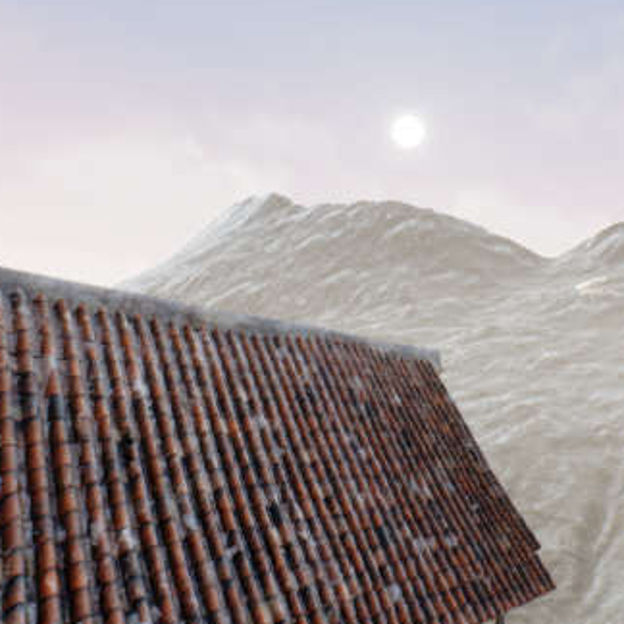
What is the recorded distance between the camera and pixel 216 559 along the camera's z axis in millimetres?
5690

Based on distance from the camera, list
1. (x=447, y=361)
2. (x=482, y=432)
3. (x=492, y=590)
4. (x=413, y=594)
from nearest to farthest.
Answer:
(x=413, y=594)
(x=492, y=590)
(x=482, y=432)
(x=447, y=361)

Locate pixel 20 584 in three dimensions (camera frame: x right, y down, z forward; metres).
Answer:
(-1.83, 1.69, 4.61)

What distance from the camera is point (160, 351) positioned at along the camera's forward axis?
6807 mm

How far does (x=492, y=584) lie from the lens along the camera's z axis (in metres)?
7.94

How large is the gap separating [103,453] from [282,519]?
5.98 ft

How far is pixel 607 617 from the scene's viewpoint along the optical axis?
28.1m

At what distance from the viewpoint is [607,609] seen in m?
28.5

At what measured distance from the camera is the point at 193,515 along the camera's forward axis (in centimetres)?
582

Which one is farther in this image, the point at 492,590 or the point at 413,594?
the point at 492,590

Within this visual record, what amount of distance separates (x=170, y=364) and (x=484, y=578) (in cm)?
456

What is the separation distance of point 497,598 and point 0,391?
19.7ft

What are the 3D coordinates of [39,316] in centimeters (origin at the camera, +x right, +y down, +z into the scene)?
(-242, -2, 605)

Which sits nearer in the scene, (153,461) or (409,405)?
(153,461)

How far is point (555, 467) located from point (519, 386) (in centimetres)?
1674

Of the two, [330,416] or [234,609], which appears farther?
[330,416]

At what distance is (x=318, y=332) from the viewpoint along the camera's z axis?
29.4 feet

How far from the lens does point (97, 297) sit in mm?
6597

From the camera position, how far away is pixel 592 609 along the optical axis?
28.9 metres

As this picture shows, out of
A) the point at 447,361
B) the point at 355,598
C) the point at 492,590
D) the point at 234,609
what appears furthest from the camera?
the point at 447,361

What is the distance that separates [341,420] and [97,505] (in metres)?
3.48

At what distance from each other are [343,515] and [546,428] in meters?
41.6

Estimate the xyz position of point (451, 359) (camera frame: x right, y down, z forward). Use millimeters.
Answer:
(15517, 4819, 67330)
